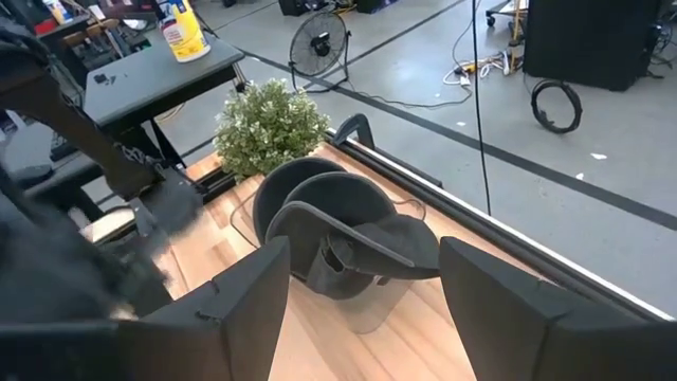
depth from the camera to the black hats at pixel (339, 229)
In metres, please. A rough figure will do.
about 0.3 metres
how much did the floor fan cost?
Can't tell the fan's price from a photo.
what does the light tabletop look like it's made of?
wood, or a wood-look laminate
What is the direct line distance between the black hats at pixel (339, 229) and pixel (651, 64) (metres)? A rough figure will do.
about 2.6 metres
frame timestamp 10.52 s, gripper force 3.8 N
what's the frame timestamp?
10.52 s
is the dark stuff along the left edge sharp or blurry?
blurry
